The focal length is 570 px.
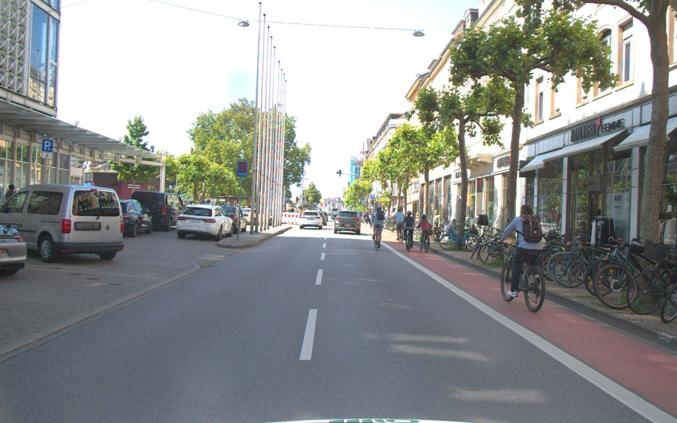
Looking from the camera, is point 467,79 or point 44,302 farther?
point 467,79

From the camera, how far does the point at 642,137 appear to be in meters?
17.7

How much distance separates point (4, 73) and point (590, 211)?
23180 millimetres

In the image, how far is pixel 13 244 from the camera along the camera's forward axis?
10405 millimetres

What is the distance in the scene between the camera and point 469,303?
1011 centimetres

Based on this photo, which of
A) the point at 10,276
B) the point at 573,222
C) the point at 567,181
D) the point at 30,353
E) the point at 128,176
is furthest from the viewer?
the point at 128,176

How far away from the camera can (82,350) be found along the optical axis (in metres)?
6.29

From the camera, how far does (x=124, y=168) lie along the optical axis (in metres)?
40.0

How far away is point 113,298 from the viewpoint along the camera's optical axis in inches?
384

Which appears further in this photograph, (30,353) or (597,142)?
(597,142)

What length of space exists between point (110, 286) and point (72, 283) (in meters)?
0.72

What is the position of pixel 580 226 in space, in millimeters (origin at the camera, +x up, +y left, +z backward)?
(-717, -9838, -23688)

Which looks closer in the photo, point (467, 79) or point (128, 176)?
point (467, 79)

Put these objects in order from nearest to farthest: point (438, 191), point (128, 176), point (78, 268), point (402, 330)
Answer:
point (402, 330), point (78, 268), point (128, 176), point (438, 191)

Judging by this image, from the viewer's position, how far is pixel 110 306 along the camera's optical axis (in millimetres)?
8931

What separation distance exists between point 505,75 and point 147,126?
2980 centimetres

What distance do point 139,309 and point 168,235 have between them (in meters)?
18.9

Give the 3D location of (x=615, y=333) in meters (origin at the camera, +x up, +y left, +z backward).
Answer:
(-1.69, -3.81, -8.00)

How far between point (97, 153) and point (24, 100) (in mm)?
9940

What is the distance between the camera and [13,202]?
23302 mm

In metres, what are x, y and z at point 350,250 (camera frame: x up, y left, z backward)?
(-1.62, -0.24, -22.53)

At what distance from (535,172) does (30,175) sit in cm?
2376

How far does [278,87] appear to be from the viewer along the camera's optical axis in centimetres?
4155
